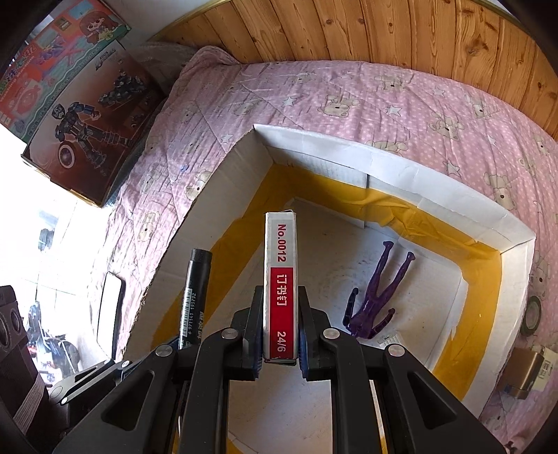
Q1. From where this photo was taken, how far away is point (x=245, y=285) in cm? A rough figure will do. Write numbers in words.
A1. twenty-four centimetres

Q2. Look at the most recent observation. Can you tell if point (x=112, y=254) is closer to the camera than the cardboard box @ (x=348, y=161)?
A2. no

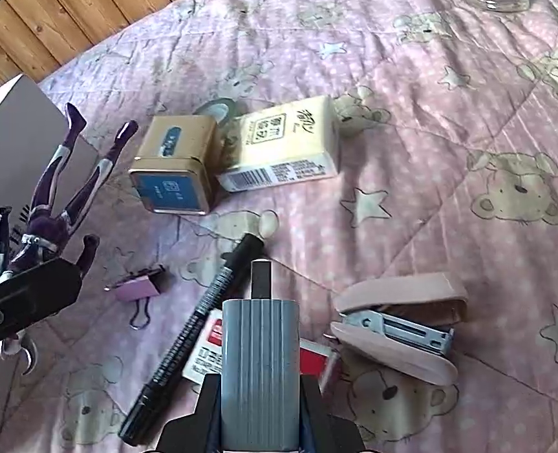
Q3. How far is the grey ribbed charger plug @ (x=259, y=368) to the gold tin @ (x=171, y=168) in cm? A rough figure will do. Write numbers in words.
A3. sixteen centimetres

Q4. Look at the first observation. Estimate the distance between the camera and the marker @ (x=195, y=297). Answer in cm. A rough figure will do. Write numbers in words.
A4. eleven centimetres

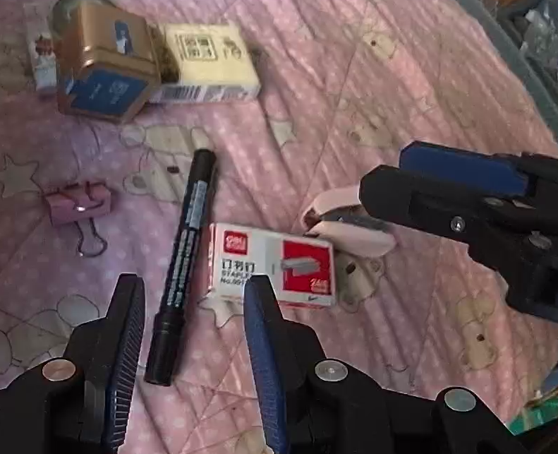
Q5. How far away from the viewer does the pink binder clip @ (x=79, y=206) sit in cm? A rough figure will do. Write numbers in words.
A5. twenty centimetres

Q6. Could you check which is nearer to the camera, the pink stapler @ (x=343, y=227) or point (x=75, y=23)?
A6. point (x=75, y=23)

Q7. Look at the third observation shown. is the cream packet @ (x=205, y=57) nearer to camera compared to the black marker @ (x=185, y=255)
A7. no

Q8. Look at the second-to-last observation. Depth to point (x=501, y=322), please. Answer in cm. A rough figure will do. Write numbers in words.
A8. sixteen centimetres

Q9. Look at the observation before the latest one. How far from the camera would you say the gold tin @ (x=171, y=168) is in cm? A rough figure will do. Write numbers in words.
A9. twenty-three centimetres

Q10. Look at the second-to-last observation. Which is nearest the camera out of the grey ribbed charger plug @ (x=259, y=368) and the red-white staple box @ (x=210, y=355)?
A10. the grey ribbed charger plug

